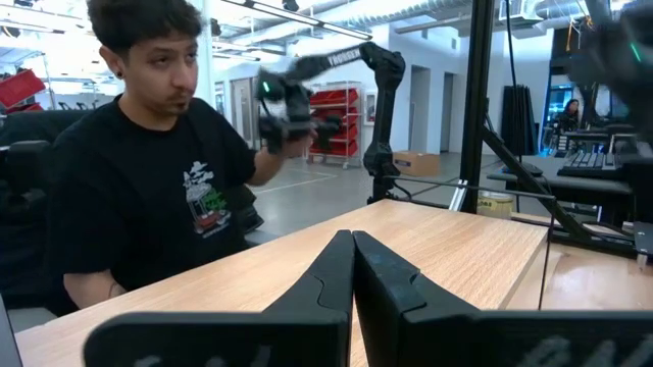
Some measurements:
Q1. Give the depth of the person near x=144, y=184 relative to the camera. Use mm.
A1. around 559 mm

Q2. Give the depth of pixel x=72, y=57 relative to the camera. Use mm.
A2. around 3905 mm

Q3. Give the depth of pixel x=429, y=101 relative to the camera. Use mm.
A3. around 4823 mm

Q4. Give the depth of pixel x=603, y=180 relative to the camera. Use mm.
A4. around 931 mm

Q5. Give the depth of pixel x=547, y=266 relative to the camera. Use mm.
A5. around 556 mm

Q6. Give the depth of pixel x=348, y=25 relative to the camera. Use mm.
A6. around 4713 mm

